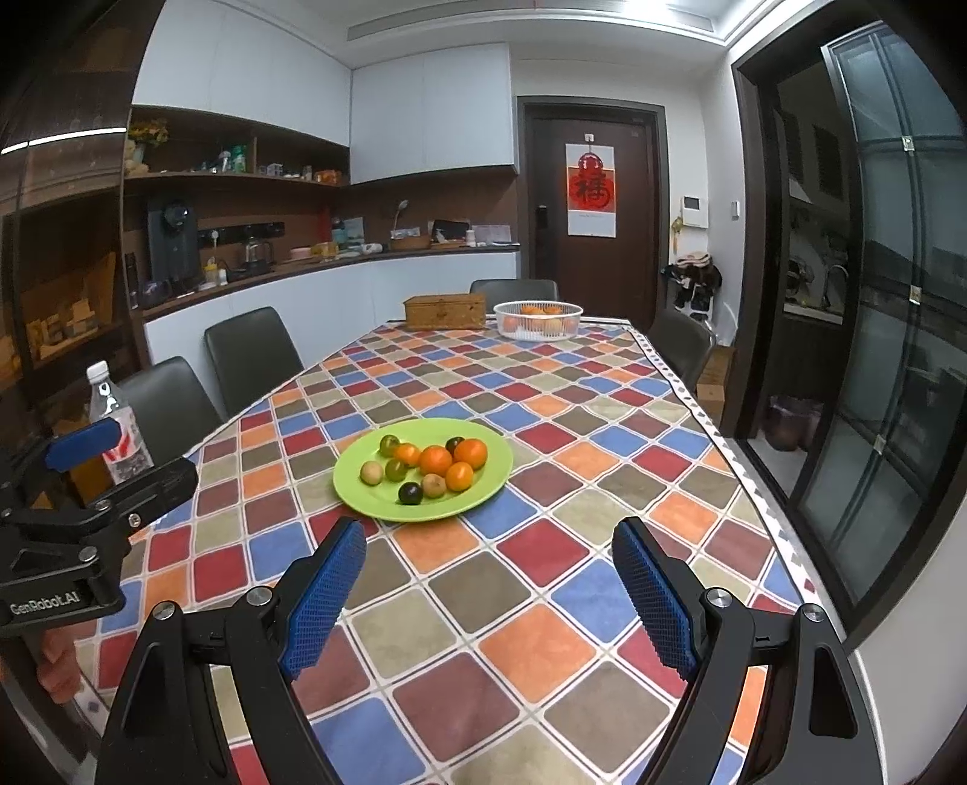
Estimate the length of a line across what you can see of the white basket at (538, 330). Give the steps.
Actual size ≈ 23.0 cm
Edges: (496, 321), (579, 321)
Size in the image = 579 - 496 = 83 px
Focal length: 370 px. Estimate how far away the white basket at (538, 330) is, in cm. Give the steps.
Depth = focal length × actual size / size in the image = 370 × 23.0 / 83 = 102.5 cm
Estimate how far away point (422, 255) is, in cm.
202.9
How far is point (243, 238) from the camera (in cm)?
142.9
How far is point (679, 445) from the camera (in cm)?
48.6
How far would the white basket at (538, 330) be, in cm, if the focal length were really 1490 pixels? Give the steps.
Depth = focal length × actual size / size in the image = 1490 × 23.0 / 83 = 412.9 cm
